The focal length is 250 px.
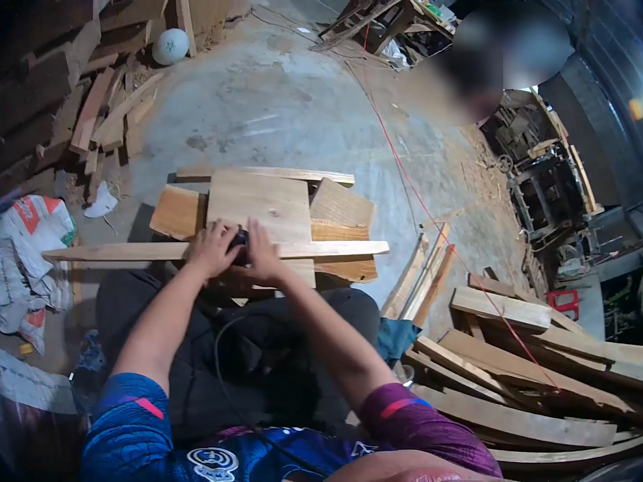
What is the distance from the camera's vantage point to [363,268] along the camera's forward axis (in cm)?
79.9

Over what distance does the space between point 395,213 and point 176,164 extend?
2.989ft

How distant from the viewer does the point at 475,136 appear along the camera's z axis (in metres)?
2.003

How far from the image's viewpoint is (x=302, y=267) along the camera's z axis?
2.138 feet

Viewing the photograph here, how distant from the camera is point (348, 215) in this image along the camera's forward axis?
32.73 inches

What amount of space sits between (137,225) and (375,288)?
85.0cm

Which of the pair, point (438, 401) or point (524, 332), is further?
point (524, 332)

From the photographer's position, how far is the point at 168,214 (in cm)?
54.1

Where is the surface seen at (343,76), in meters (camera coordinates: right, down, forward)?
(0.124, -1.005, 1.263)

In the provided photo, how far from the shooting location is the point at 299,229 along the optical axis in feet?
2.208

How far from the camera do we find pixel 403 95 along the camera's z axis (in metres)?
1.535

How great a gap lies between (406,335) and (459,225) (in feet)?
2.893

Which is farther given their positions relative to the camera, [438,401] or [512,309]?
[512,309]

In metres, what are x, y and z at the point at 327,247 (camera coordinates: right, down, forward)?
(0.016, 0.017, 0.686)

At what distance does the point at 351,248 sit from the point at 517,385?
0.899 metres

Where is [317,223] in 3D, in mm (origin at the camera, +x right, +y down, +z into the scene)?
(-11, -54, 753)

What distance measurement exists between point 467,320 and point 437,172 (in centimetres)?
88.2

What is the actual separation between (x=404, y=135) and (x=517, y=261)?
5.121ft

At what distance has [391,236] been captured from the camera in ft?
3.364

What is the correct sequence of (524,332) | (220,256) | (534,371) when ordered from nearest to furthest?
1. (220,256)
2. (534,371)
3. (524,332)

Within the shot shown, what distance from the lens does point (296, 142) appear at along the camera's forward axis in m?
0.950

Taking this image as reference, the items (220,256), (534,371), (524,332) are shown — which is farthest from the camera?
(524,332)
